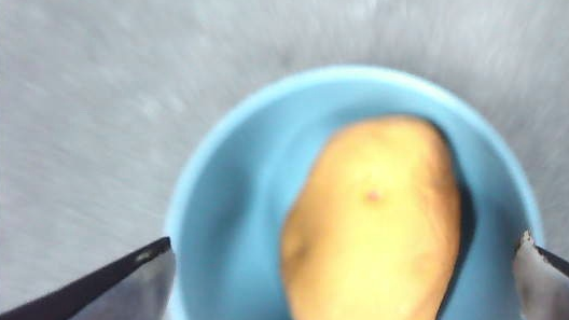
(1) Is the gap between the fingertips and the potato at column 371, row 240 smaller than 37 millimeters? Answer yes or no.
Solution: yes
